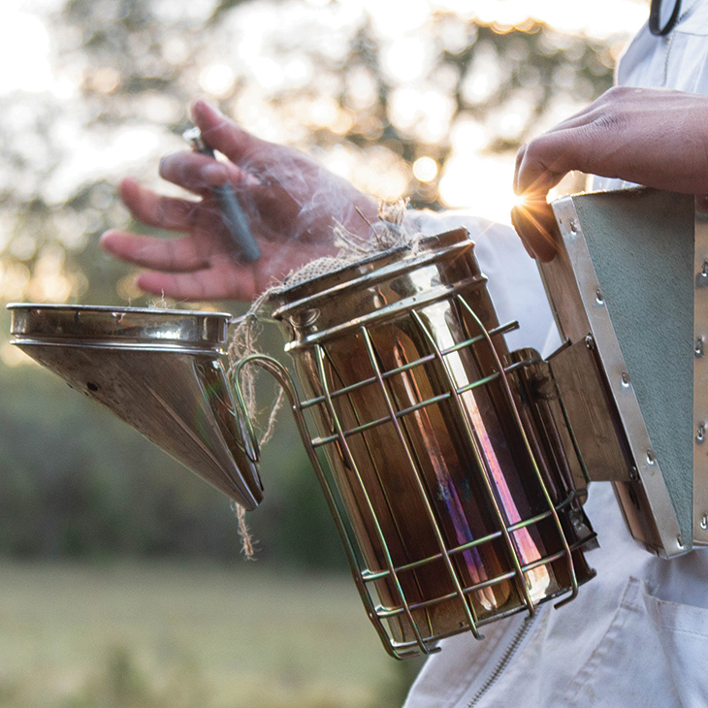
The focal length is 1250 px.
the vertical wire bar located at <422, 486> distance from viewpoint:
580 mm
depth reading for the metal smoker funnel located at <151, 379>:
597 mm
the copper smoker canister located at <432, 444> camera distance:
585 mm
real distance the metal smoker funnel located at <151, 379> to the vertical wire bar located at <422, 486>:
139 mm
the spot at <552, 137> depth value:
593 mm
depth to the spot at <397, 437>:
588 mm
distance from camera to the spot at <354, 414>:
596 mm
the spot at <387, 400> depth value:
580 mm
